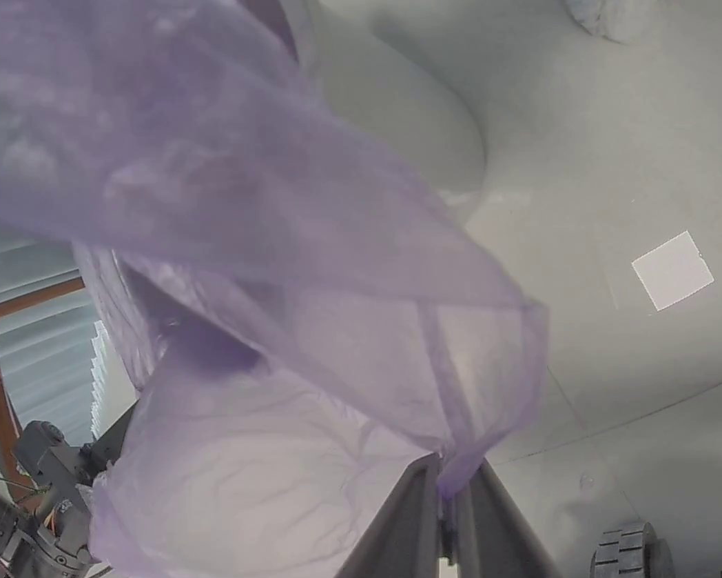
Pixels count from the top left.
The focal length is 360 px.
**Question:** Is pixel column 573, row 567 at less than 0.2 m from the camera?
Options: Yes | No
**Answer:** No

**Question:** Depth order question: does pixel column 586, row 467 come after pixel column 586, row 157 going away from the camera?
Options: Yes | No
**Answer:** Yes

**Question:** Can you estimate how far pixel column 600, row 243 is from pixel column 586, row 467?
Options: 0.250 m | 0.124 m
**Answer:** 0.250 m

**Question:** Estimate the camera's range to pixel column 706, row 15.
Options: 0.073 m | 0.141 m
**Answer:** 0.141 m

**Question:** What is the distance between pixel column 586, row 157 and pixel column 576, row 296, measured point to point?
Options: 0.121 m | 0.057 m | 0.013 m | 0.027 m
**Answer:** 0.121 m

